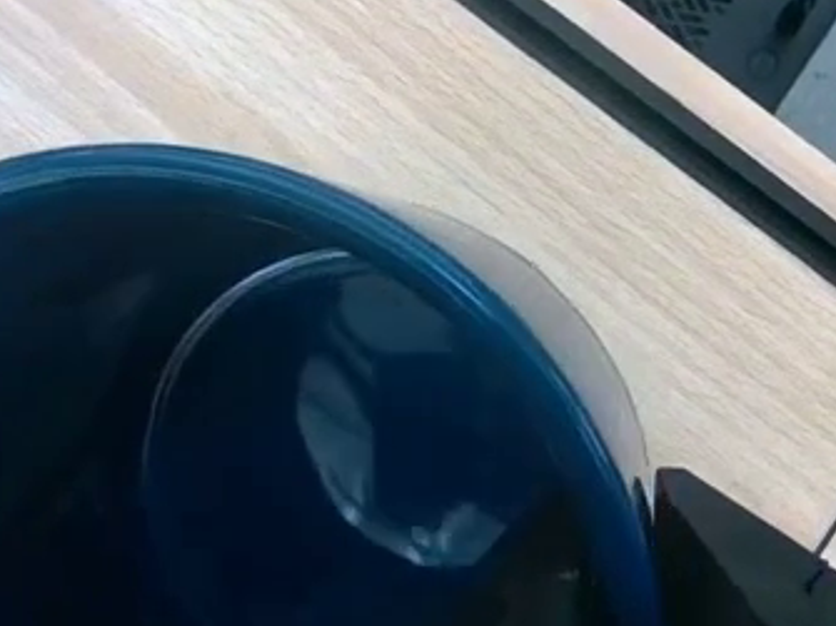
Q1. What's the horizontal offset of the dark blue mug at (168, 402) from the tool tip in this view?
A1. Seen from the wrist camera, the dark blue mug at (168, 402) is offset from the fingertips by 8.1cm left.

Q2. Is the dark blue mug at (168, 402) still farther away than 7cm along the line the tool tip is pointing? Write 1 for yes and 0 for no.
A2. 0

